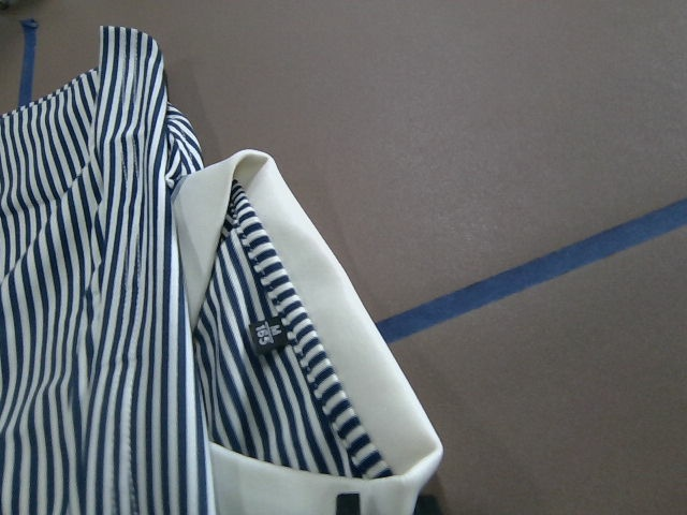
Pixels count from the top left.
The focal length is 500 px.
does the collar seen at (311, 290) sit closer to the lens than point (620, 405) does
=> nope
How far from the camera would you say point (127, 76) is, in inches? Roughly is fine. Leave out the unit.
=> 11
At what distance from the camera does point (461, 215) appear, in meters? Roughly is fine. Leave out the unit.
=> 0.21
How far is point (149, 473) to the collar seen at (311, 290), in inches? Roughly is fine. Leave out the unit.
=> 3
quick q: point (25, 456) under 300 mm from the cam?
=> yep
